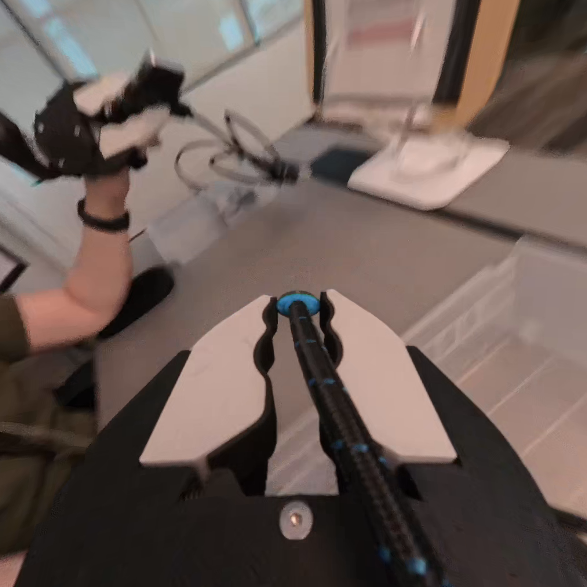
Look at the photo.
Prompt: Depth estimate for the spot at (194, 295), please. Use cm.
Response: Somewhere near 55.3 cm.

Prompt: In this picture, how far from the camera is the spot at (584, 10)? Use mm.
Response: It's roughly 2453 mm from the lens.

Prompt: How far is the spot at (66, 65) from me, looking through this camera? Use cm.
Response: Approximately 229.9 cm.

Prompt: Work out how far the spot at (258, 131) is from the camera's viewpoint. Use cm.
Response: 285.7 cm.

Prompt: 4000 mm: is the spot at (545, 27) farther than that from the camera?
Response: No

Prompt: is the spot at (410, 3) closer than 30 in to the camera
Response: Yes

